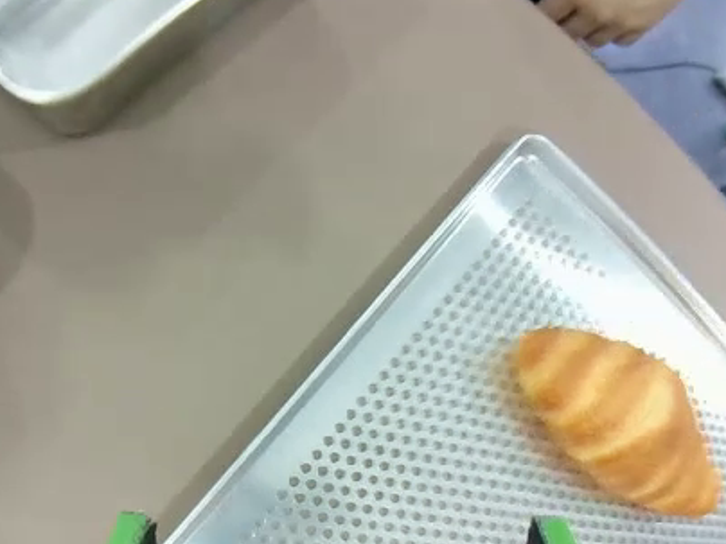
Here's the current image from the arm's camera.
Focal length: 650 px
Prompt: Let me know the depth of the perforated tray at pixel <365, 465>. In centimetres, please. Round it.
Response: ~29 cm

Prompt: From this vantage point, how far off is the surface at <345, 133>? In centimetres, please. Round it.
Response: ~33 cm

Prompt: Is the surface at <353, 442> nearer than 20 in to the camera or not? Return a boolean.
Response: true

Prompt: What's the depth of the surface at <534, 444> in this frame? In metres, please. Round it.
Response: ~0.31 m

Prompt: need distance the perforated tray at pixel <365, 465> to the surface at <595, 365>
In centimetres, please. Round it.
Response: ~12 cm

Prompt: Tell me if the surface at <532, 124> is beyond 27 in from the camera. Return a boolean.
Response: false

